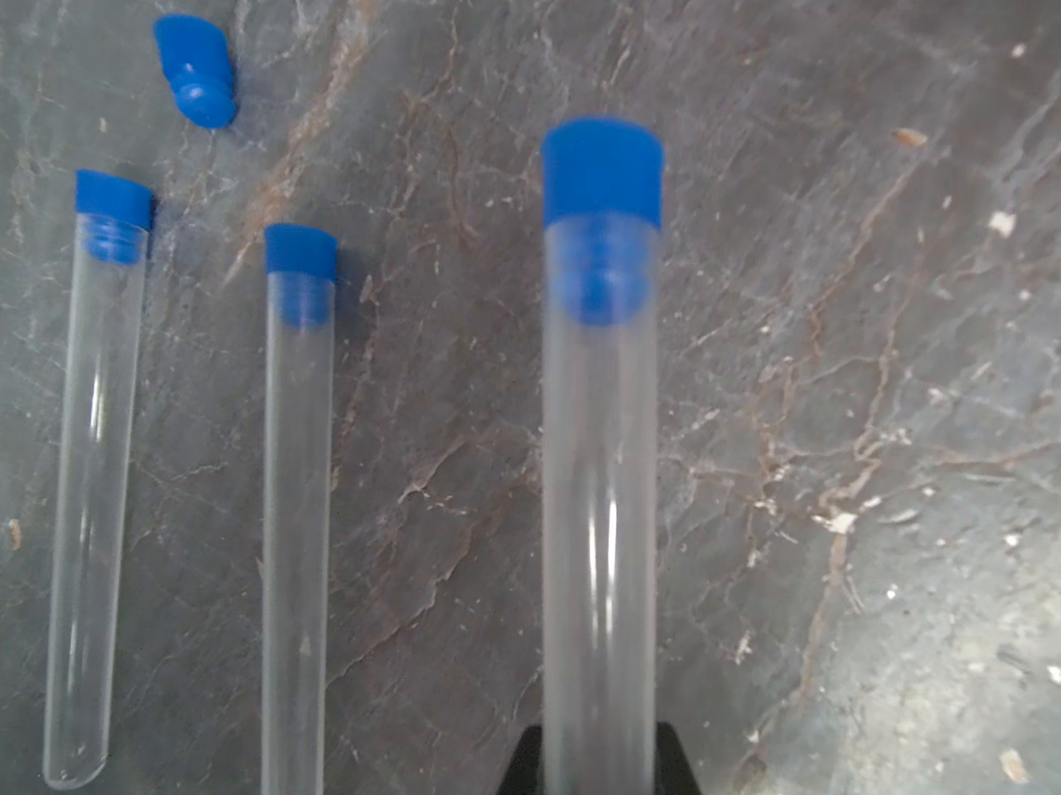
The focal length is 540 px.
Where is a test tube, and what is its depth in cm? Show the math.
Position in the image: (113, 201)
Edge pixels: (76, 787), (115, 177)
Apparent span = sqrt((115 - 76)^2 + (787 - 177)^2) = 611 px
Actual span ≈ 16.5 cm
Distance = focal length * actual span / apparent span = 540 * 16.5 / 611 = 14.6 cm
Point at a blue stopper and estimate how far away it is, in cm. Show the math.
Position in the image: (193, 44)
Edge pixels: (167, 78), (229, 63)
Apparent span = sqrt((229 - 167)^2 + (78 - 63)^2) = 64 px
Actual span ≈ 1.6 cm
Distance = focal length * actual span / apparent span = 540 * 1.6 / 64 = 13.5 cm
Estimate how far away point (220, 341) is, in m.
0.149
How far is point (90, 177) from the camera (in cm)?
14.1
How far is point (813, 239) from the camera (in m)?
0.114
